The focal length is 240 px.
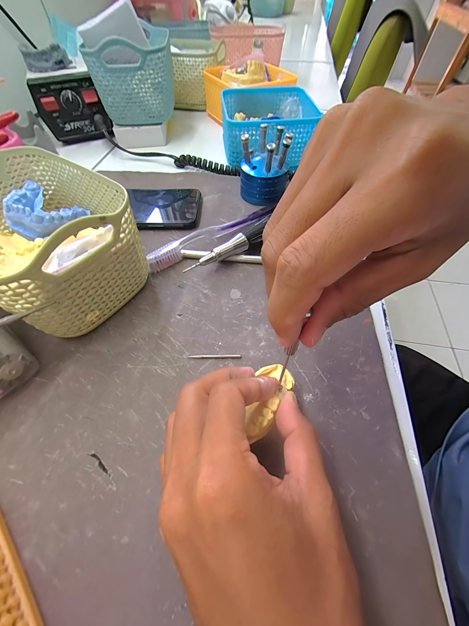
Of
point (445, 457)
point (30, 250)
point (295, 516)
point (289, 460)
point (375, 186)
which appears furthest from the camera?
point (445, 457)

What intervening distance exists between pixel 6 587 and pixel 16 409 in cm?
9.7

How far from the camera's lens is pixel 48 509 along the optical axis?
0.461 ft

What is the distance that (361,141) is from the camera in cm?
7.4

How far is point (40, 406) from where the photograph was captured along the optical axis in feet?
0.569

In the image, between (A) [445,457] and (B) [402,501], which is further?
(A) [445,457]

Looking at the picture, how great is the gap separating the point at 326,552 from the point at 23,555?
0.160 metres

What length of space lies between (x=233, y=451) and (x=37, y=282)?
0.145m

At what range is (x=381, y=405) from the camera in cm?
17.1

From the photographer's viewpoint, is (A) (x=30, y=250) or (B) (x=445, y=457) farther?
(B) (x=445, y=457)

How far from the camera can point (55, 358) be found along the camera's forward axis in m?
0.193

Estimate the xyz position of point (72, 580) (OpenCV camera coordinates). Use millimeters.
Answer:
(-84, 139, 124)

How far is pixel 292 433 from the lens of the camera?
13.1cm

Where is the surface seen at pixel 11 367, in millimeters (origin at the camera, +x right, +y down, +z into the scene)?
(-157, 38, 168)

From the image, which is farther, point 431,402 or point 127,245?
point 431,402

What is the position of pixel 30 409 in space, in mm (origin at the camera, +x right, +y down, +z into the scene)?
(-147, 69, 172)

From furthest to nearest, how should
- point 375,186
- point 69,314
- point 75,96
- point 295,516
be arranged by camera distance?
point 75,96 > point 69,314 > point 295,516 > point 375,186

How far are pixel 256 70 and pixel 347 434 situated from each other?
53.7cm

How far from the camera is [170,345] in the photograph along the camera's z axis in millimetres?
199

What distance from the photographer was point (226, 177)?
1.122 feet

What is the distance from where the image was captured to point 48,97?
35.6 cm

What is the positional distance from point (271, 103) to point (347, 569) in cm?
53.3

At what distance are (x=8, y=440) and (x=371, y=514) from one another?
0.771 ft
